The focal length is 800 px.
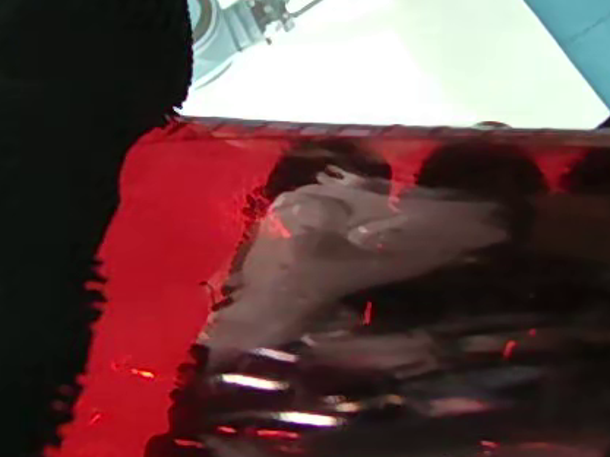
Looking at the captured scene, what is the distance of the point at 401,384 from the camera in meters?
0.079

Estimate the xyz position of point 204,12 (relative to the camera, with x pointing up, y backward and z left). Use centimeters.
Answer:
(21.3, -77.0, 9.9)

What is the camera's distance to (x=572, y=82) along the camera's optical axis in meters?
0.615

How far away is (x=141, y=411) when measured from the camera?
0.279 feet

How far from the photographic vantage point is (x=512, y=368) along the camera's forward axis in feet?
0.253

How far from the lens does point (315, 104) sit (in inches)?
28.36

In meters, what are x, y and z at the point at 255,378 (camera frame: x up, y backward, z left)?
(-0.015, -0.083, 0.005)

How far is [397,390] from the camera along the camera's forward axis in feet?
0.260

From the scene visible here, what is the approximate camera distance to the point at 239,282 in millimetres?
86

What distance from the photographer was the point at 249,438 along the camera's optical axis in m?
0.082

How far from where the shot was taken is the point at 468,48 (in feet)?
2.176
